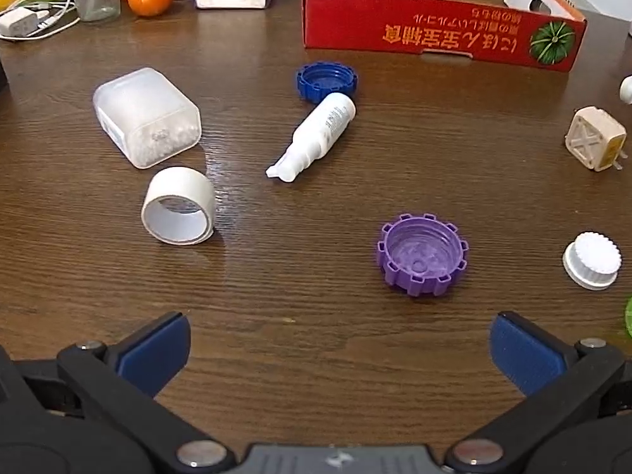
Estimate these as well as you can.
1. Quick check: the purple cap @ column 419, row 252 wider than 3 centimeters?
Yes.
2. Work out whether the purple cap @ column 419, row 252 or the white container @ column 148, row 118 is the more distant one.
The white container.
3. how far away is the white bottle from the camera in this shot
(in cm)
34.8 centimeters.
